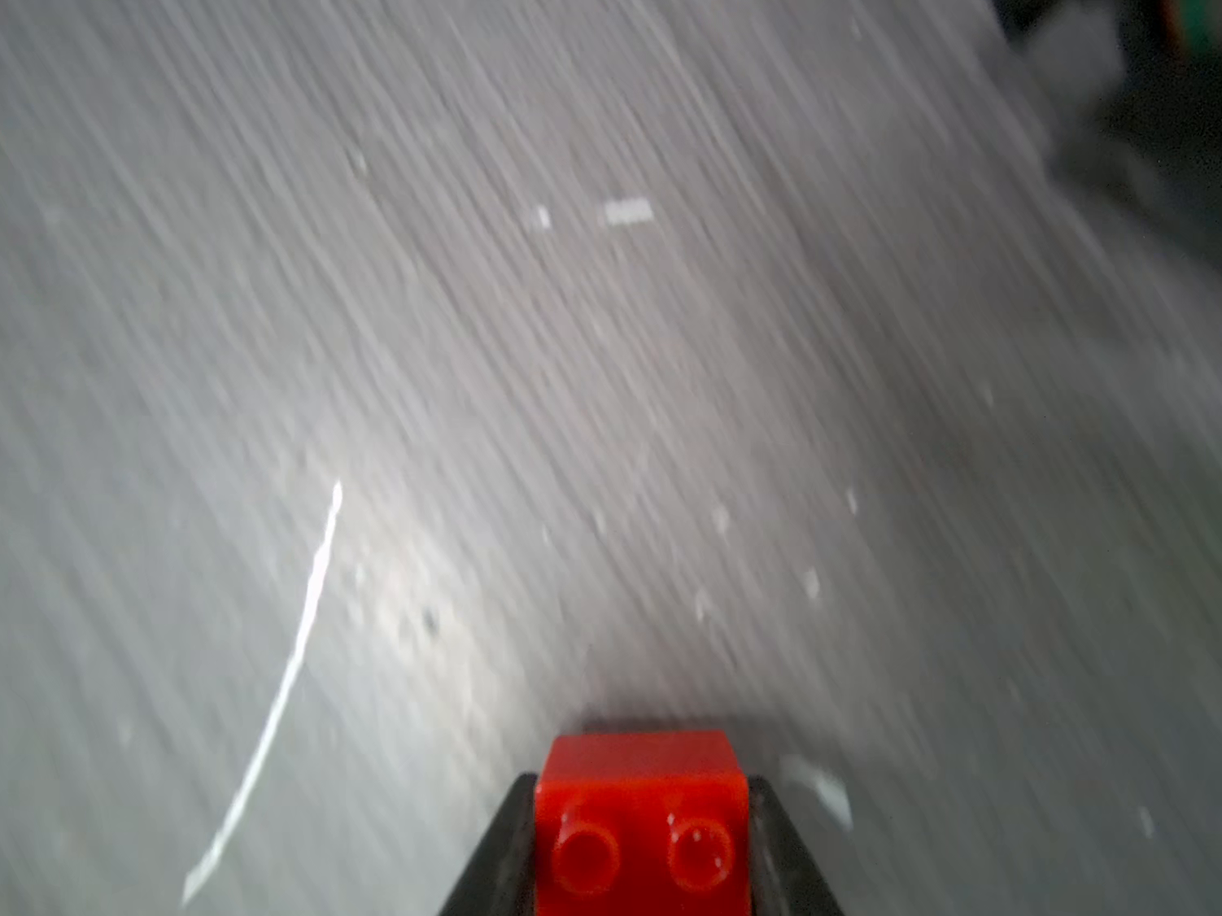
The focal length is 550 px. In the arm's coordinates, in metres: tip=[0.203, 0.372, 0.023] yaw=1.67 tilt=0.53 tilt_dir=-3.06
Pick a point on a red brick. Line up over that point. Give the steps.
Red brick: at (639, 844)
Going straight down, the gripper lands at: (667, 802)
Offset right in the picture: about -0.005 m
Offset up in the picture: about 0.003 m
Picture right, in the arm's axes = (cos(yaw), sin(yaw)) = (cos(1.67), sin(1.67)) = (-0.099, 0.995)
Picture up, in the arm's axes = (-sin(yaw), cos(yaw)) = (-0.995, -0.099)
Move = offset right * picture right + offset up * picture up = -0.005 * (-0.099, 0.995) + 0.003 * (-0.995, -0.099) = (-0.002, -0.005) m
New position = tip + move = (0.203, 0.372) + (-0.002, -0.005) = (0.201, 0.367) m
Distance to move = sqrt((-0.002)^2 + (-0.005)^2) = 0.005 m
Lined up before the move (within 0.02 m)? 0.005 < 0.02, so yes
